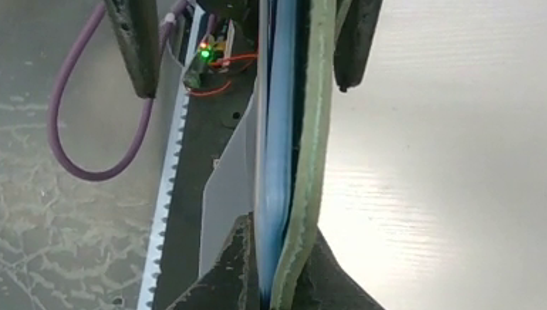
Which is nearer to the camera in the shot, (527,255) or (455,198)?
(527,255)

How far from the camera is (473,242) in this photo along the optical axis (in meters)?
0.41

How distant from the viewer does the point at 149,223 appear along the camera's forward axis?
493mm

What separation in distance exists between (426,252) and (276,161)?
1.154 feet

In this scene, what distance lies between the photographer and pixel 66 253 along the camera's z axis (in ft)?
1.68

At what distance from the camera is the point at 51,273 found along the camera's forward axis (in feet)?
1.67

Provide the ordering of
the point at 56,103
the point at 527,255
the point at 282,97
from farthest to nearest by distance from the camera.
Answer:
the point at 56,103
the point at 527,255
the point at 282,97

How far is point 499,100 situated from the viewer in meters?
0.43

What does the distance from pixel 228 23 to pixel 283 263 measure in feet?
1.48

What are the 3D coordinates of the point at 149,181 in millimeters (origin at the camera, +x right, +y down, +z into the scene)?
(-101, 22, 507)

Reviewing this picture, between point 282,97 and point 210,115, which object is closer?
point 282,97

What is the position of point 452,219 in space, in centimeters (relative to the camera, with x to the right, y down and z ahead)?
(12.2, 4.4, 41.5)

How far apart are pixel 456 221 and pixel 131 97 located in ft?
0.97

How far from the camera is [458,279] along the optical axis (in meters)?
0.40

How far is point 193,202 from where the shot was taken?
485mm

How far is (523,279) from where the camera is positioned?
1.274ft

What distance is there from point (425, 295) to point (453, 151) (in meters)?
0.10

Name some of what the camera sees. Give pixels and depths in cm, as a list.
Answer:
- blue-silver pockets (276, 188): 8.2 cm
